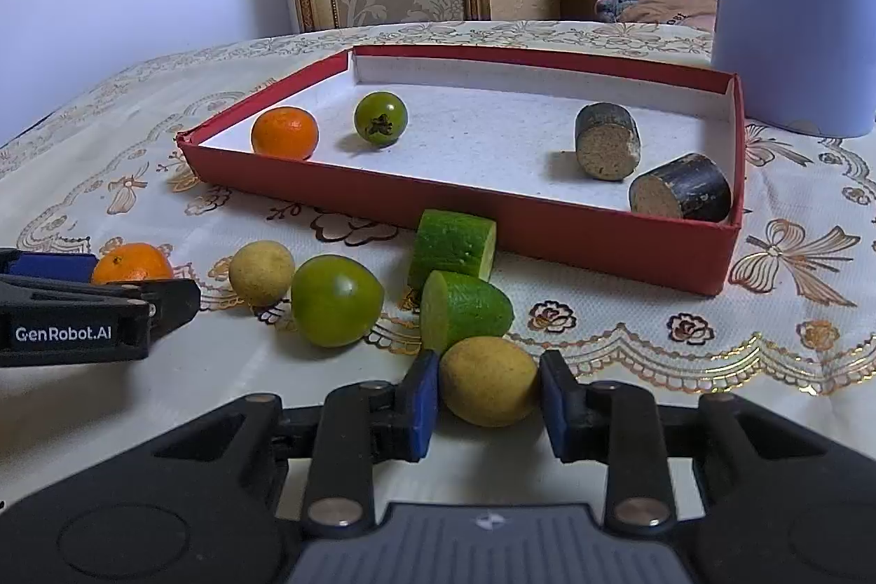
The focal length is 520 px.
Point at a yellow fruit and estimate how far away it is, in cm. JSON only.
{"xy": [489, 380], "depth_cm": 13.2}
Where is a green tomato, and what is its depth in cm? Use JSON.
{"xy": [337, 298], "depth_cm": 17.7}
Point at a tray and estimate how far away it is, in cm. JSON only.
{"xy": [486, 143], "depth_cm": 31.9}
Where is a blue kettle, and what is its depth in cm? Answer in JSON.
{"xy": [809, 32], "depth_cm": 29.4}
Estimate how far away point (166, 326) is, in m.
0.18
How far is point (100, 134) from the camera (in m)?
0.43
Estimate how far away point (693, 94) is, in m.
0.33
